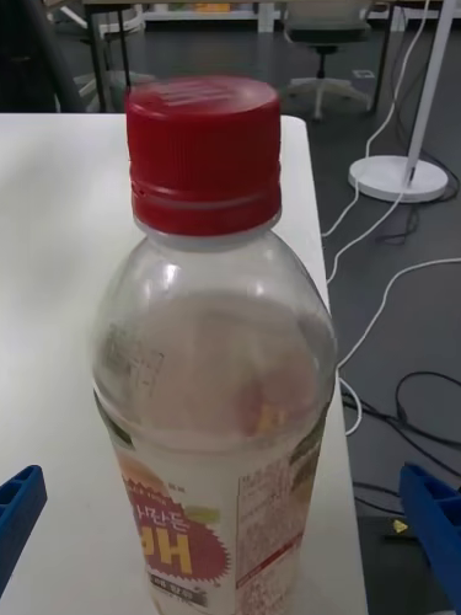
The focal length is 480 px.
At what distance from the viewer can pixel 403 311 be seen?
1567mm

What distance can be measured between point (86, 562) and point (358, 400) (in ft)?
3.69

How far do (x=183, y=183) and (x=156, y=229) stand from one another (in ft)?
0.04

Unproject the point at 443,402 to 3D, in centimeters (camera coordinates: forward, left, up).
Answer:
(125.1, -55.7, -25.0)

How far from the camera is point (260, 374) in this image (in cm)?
10.8

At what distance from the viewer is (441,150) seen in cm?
265.5

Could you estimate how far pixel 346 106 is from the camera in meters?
3.33

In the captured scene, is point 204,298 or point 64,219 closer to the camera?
point 204,298

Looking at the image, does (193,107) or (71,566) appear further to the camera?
(71,566)

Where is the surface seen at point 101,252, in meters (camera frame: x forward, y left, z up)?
(0.457, 0.121, 0.051)

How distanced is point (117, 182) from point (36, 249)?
0.16m

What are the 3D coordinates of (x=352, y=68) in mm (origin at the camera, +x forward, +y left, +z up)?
(3950, -963, 1886)

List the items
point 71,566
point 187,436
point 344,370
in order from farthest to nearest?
point 344,370 → point 71,566 → point 187,436

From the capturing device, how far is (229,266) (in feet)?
0.34

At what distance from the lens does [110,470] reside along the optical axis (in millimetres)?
267

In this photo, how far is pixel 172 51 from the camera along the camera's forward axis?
4697 mm

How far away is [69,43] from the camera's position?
4.03 m

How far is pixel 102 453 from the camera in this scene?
0.906 feet

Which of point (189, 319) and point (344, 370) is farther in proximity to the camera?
point (344, 370)

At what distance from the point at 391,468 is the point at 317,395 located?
1.10 meters

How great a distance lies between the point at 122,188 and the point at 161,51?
15.622ft

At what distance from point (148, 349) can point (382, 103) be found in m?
3.67

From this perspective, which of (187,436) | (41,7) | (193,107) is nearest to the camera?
(193,107)
